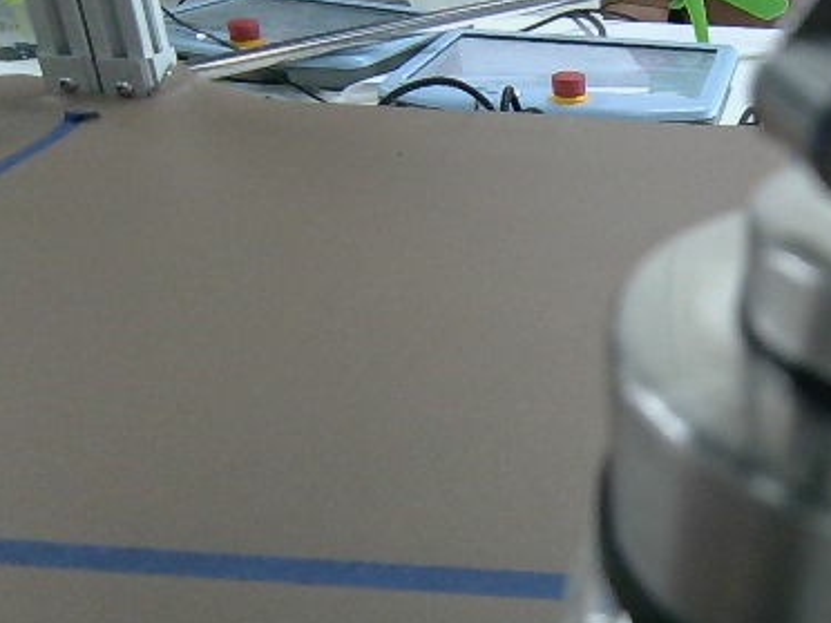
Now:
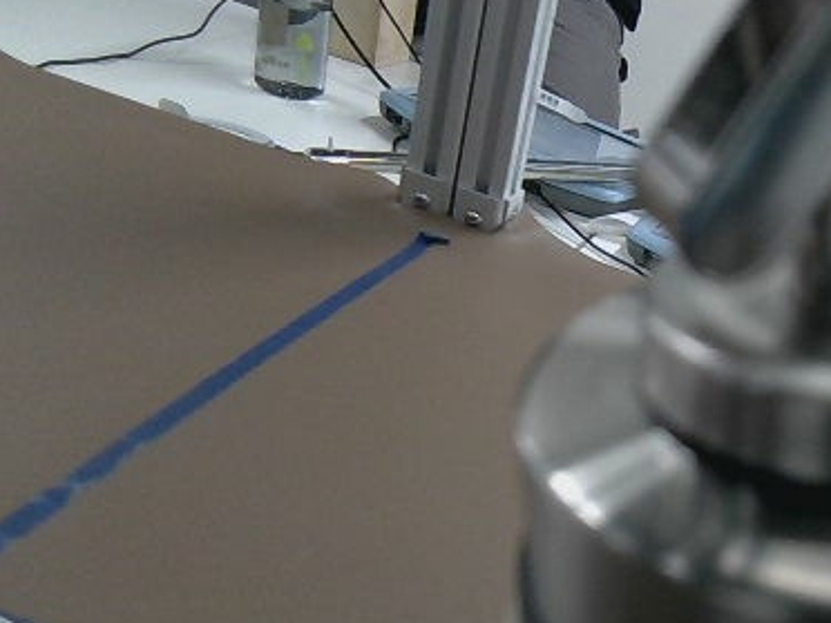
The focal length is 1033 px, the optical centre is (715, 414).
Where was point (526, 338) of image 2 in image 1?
[171, 179]
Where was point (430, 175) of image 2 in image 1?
[65, 55]
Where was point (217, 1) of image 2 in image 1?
out of view
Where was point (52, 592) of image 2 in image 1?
out of view
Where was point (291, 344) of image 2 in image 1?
out of view
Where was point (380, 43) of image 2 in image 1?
out of view
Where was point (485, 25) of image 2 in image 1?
out of view
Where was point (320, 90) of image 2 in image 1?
hidden
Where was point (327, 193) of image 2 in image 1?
out of view
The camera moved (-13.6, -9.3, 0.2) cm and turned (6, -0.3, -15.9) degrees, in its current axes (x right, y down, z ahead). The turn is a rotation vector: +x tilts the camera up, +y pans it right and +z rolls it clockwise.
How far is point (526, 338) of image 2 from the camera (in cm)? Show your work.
Same point in image 1: (171, 179)
Lens distortion: small
Without the rotation = (171, 179) rotated by (-6, 0.3, 15.9) degrees = (259, 155)
Disparity in x = 259 - 526 = -267 px
Pixels from centre = 259 - 715 = -456 px
Depth = (focal length × move right - pixels from centre × move ahead) / disparity = (1033 × (-13.6) - (-456) × 0.2) / (-267) = (-14048.8 - (-91.2)) / (-267) = -13957.6 / (-267) = 52.3 cm
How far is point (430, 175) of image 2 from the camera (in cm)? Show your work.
Same point in image 1: (65, 55)
Lens distortion: small
Without the rotation = (65, 55) rotated by (-6, 0.3, 15.9) degrees = (200, 17)
Disparity in x = 200 - 430 = -230 px
Pixels from centre = 200 - 715 = -515 px
Depth = (focal length × move right - pixels from centre × move ahead) / disparity = (1033 × (-13.6) - (-515) × 0.2) / (-230) = (-14048.8 - (-103)) / (-230) = -13945.8 / (-230) = 60.6 cm
